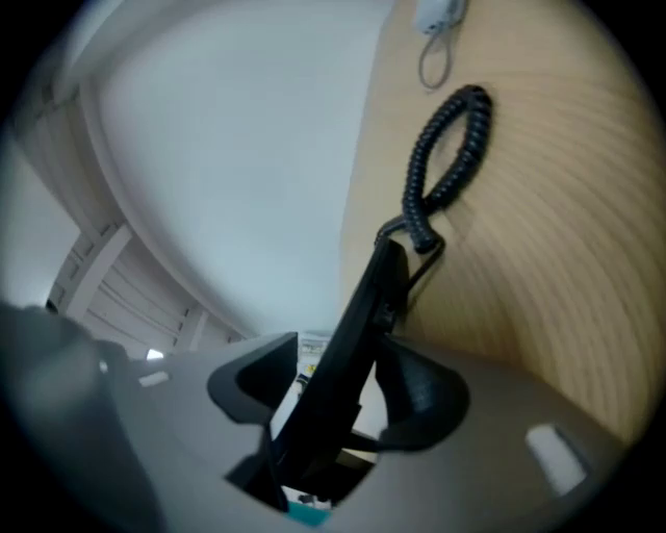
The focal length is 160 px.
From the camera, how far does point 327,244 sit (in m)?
1.02

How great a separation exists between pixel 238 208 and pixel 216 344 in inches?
125.59

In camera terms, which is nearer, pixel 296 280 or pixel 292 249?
pixel 292 249

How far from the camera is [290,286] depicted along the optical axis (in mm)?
1429

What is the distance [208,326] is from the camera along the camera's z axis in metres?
2.32

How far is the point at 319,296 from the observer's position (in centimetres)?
154.9

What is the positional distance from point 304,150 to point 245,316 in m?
2.31

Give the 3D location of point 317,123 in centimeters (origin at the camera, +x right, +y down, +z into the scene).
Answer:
(-6.5, -55.0, 50.3)

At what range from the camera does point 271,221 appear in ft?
2.92

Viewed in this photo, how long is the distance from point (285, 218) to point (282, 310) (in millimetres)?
1362

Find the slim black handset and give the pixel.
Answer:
(342, 364)

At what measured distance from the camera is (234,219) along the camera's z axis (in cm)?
87.4

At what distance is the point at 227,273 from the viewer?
1.30 metres

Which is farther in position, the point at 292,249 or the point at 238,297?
the point at 238,297

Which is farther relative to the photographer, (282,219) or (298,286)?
(298,286)

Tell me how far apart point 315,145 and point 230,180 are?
48.6 cm

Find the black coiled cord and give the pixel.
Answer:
(442, 168)

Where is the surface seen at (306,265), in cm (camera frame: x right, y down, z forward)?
(-21.4, 3.3, 119.8)

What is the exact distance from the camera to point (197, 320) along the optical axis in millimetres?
1781
